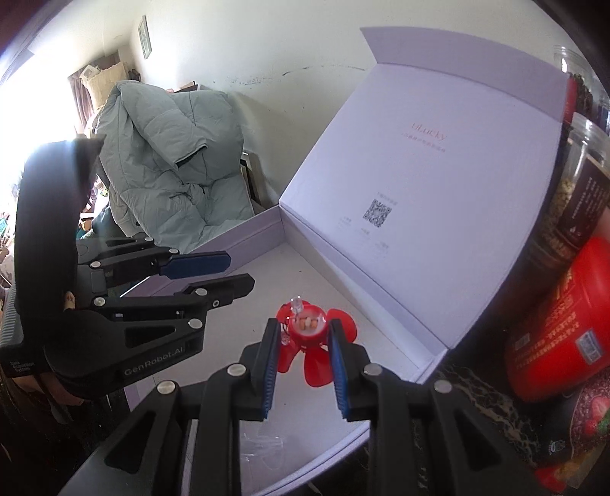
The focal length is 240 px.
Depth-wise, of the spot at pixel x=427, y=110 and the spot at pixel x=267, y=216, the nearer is the spot at pixel x=427, y=110.
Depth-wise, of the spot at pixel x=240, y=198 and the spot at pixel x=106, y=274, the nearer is the spot at pixel x=106, y=274.
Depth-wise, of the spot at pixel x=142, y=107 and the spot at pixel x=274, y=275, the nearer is the spot at pixel x=274, y=275.
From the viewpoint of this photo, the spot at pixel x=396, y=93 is 19.2 cm away.
